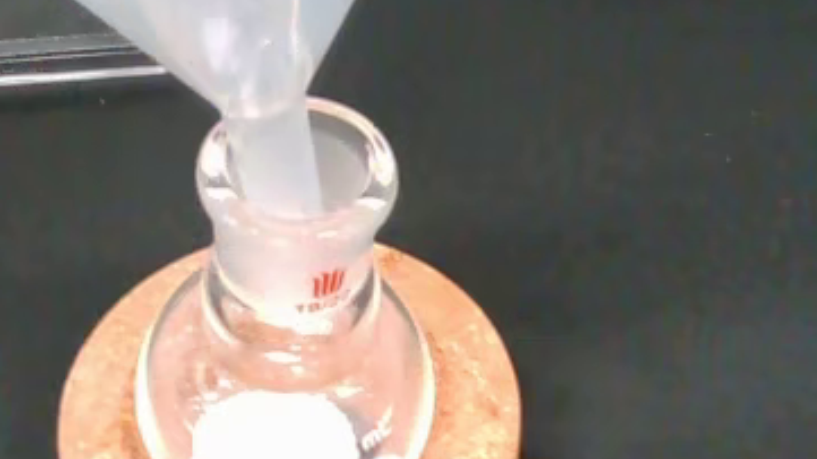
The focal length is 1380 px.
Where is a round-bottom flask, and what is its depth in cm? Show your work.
Pixel: (286, 374)
Endpoints: (143, 349), (399, 302)
Size in pixels = sqrt((399 - 143)^2 + (349 - 302)^2) = 260 px
Actual size ≈ 4.3 cm
Depth = focal length * actual size / size in pixels = 1380 * 4.3 / 260 = 22.8 cm
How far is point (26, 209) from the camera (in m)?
0.30
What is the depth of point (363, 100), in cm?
32.2
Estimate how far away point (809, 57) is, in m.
0.33
